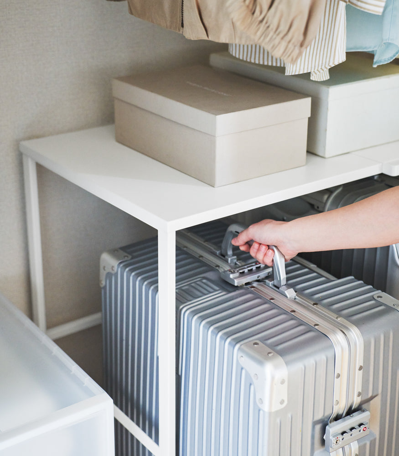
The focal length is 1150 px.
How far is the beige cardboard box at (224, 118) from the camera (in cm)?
196.9
